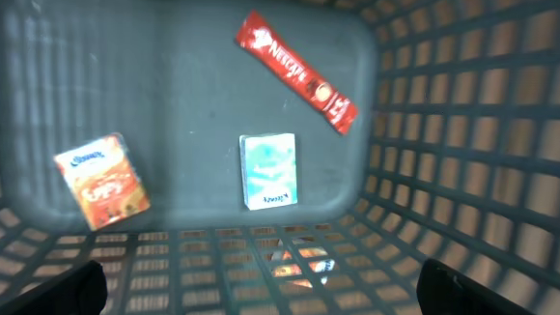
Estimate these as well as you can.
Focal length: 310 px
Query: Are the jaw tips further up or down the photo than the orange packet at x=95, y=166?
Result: down
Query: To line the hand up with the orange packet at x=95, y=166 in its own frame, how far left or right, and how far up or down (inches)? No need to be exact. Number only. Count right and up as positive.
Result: [-6, -2]
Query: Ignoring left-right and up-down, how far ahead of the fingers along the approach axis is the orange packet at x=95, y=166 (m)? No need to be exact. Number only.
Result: 0.17
